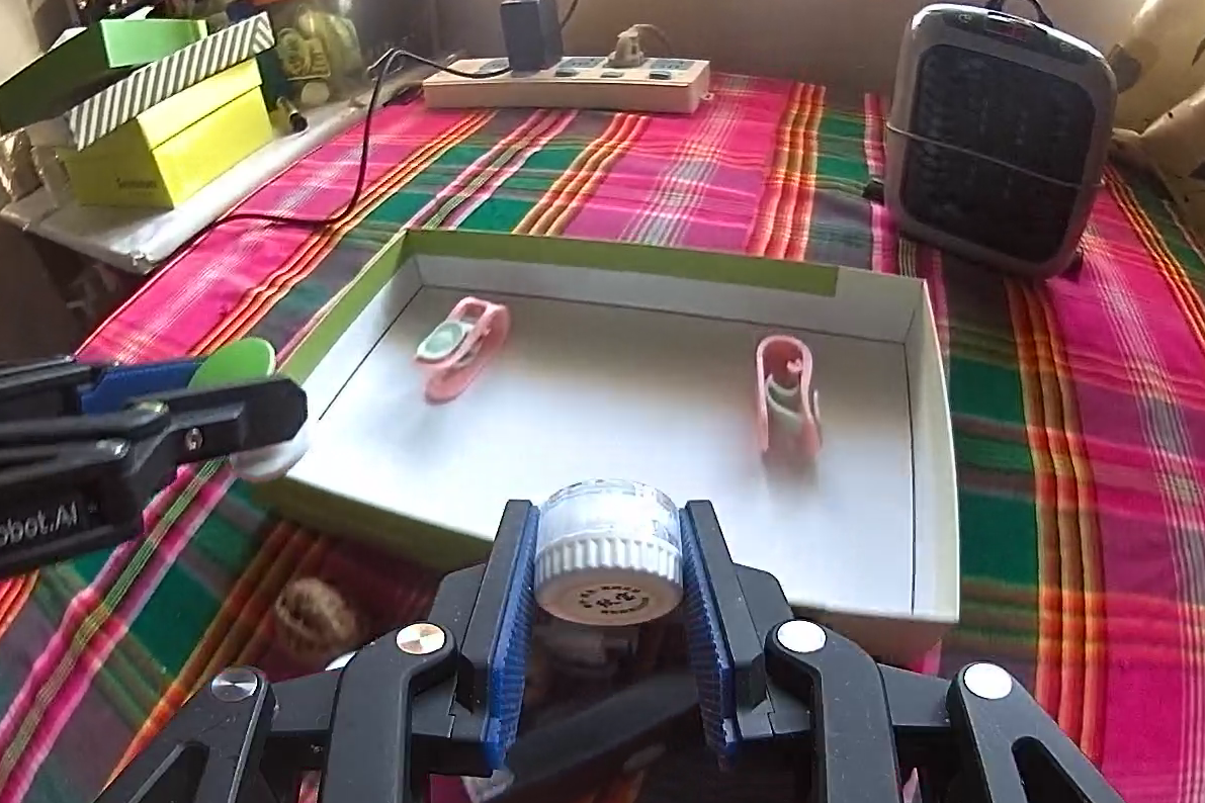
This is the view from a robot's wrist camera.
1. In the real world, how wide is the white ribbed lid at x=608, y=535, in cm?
Close to 2.5 cm.
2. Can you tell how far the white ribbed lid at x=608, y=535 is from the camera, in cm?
It's 10.2 cm away.
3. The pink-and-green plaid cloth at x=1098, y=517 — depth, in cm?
Roughly 17.6 cm.
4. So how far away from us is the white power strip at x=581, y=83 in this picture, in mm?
It's 470 mm away.
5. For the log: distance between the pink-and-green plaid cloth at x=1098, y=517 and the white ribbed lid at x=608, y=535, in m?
Looks like 0.203 m.
